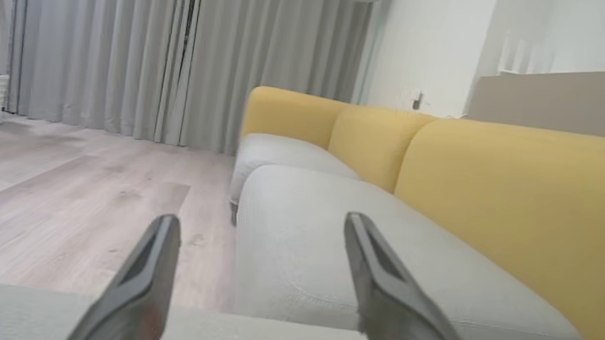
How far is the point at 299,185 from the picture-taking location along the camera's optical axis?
1.273 m

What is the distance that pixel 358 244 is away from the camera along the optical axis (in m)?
0.097

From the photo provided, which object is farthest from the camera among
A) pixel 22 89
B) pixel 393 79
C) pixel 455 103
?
pixel 22 89

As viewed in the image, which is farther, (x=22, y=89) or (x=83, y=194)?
(x=22, y=89)

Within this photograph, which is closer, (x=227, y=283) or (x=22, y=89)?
(x=227, y=283)

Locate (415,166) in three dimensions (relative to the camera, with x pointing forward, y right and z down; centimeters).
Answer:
(162.9, 42.5, -1.3)

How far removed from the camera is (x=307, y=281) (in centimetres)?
65.7

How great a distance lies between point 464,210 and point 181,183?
162.8 cm

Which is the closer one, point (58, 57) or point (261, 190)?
point (261, 190)

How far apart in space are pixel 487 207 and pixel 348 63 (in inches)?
111.95

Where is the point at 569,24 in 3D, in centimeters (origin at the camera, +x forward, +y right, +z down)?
(185.1, 110.7, -60.8)

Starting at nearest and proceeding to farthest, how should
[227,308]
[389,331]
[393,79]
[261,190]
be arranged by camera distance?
[389,331]
[227,308]
[261,190]
[393,79]

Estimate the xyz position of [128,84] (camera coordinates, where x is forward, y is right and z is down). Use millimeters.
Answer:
(3482, -1510, -748)

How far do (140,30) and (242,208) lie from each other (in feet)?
8.846

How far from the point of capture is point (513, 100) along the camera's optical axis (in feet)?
5.468

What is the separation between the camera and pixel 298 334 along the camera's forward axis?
43.5 cm

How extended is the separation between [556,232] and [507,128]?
0.453m

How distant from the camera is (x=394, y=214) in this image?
46.54 inches

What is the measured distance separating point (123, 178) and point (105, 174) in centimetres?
10.0

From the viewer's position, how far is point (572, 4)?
6.070 ft

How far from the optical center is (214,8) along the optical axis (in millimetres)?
3514

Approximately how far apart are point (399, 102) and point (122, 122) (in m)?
2.333

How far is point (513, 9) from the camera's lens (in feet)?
6.324
